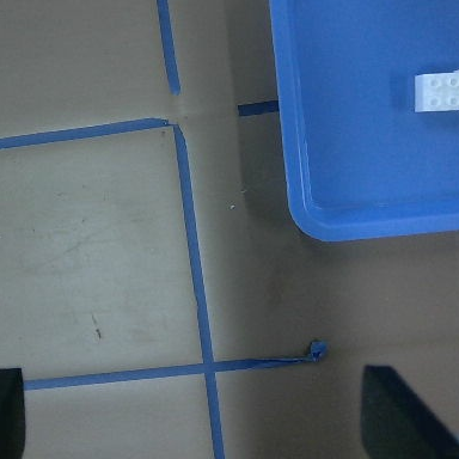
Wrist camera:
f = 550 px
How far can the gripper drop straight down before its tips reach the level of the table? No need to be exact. I'd estimate 36 cm.
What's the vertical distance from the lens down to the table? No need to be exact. It's 52 cm up.
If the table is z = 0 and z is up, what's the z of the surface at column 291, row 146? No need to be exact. It's 4 cm up.
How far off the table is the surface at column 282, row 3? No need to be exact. It's 4 cm up.
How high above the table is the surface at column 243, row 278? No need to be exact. Its height is 0 cm.
